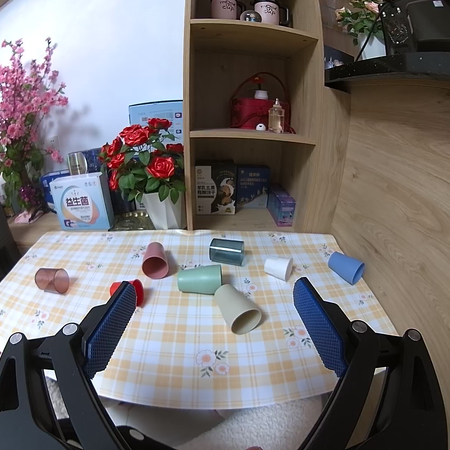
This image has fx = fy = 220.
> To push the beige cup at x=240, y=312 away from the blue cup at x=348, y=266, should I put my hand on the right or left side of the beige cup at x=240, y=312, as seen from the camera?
right
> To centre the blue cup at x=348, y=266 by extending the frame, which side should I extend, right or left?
right
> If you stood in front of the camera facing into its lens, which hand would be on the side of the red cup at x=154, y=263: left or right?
right
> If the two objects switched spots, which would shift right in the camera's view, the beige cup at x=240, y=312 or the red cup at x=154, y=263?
the red cup
